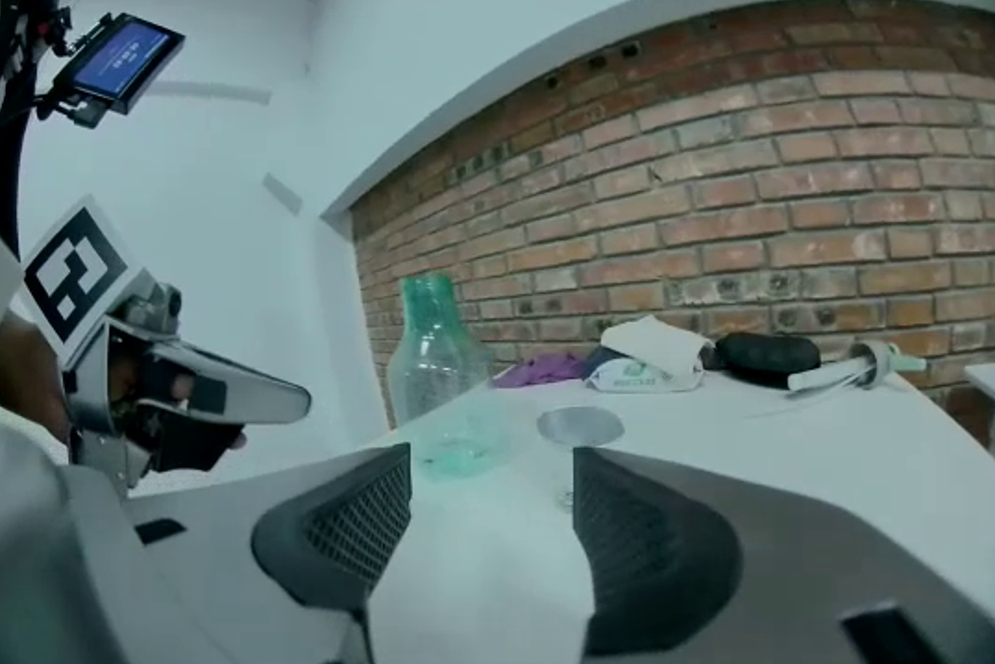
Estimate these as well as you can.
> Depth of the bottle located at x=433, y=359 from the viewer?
29.5 centimeters
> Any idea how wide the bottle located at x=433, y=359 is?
12.1 centimeters
